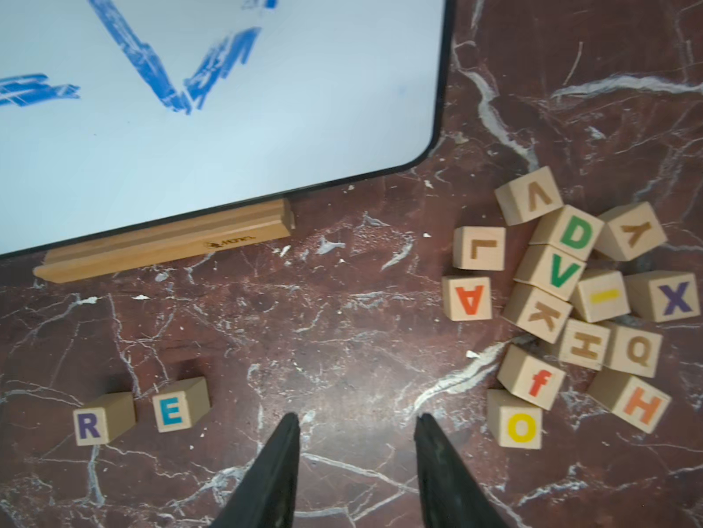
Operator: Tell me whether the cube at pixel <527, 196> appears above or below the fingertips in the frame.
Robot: The cube at pixel <527, 196> appears above the fingertips in the frame.
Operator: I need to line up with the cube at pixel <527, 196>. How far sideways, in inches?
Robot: Close to 5 in right.
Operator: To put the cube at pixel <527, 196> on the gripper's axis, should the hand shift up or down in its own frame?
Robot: To aim directly at the cube at pixel <527, 196>, the end effector must shift, in its own frame, up.
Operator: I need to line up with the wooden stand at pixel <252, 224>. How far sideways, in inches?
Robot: Close to 3 in left.
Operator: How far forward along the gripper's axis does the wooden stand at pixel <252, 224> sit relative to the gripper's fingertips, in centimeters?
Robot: The wooden stand at pixel <252, 224> is 13 cm ahead.
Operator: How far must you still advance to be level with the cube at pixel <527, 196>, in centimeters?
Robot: Roughly 15 cm.
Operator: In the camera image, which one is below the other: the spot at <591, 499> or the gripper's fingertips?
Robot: In the camera image, the spot at <591, 499> is below the gripper's fingertips.
